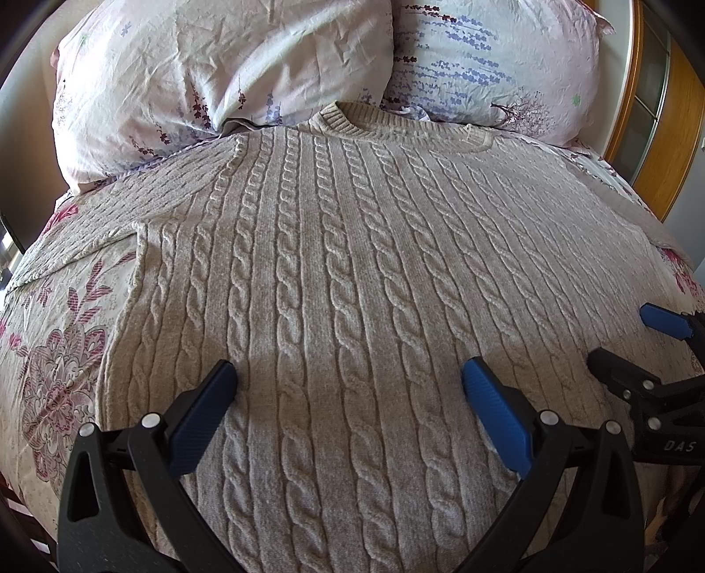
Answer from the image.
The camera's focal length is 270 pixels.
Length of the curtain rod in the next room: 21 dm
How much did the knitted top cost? The photo can't show what it cost, so I can't tell.
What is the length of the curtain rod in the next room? The curtain rod in the next room is 21 dm long.
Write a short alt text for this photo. A beige cable-knit sweater laid out on a bed with floral bedding, with black and blue gripper fingers in the foreground.
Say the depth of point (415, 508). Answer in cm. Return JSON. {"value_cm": 8.2}
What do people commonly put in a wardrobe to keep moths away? Cedar blocks or lavender sachets.
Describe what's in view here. A beige cable-knit sweater is spread out on a bed, with its collar towards two pale pillows with a flowery print. The bedding underneath has a reddish floral pattern. Black gripper parts with blue pads reach in from the bottom and right edges.
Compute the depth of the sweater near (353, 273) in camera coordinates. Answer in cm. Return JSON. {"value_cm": 15.3}
